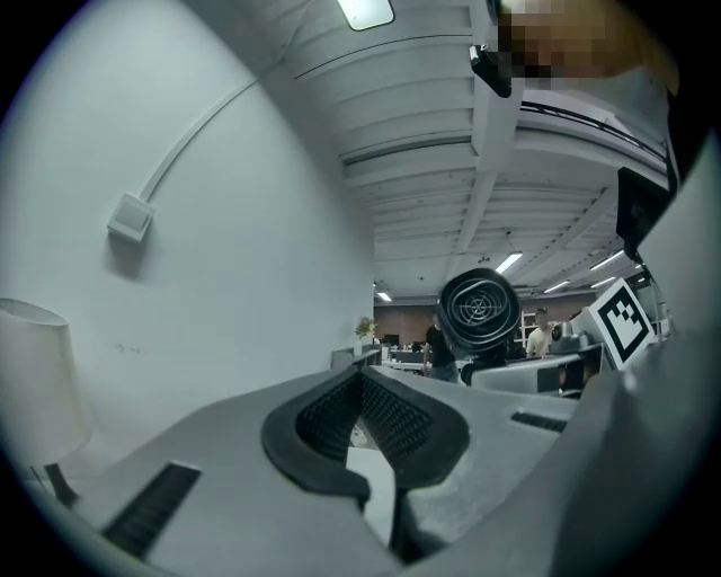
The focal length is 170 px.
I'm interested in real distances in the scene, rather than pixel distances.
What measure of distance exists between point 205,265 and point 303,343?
531 mm

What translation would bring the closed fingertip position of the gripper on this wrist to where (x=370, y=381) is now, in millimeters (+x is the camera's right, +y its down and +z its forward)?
(-2, 4, -17)

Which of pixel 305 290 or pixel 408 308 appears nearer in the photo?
pixel 305 290

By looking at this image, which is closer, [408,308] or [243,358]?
[243,358]

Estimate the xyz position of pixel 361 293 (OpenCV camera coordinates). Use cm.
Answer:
(1.1, 7.7, 155.8)

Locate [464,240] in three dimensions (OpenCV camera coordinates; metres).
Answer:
(1.455, -0.620, 2.102)

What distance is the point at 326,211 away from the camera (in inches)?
39.84

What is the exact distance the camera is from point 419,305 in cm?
519.1

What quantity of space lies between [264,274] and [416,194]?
1733 mm

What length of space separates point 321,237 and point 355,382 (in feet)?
3.120

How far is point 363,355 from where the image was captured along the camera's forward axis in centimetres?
121.5

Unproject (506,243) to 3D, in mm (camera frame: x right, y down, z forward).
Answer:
(2559, -721, 2384)

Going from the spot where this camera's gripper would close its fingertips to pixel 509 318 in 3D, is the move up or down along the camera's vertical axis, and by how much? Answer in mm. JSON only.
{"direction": "up", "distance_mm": 26}

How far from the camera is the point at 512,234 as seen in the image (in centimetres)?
210.7

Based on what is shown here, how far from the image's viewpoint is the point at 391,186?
1582mm

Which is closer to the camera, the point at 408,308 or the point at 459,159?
the point at 459,159

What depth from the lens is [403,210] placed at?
192.9cm

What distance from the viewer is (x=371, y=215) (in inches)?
81.25

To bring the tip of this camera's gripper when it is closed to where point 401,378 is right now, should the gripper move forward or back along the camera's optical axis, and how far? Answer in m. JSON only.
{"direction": "back", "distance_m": 0.023}

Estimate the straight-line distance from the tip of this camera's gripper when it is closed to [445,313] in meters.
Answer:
0.076

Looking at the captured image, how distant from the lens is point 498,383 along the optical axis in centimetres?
11.1

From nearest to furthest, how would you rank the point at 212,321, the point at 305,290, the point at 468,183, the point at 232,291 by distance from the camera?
the point at 212,321, the point at 232,291, the point at 305,290, the point at 468,183

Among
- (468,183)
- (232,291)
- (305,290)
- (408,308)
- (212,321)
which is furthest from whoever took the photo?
(408,308)

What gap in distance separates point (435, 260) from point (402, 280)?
1286 millimetres

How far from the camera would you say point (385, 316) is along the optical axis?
547.4 centimetres

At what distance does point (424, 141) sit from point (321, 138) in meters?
0.795

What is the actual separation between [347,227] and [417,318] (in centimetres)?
451.6
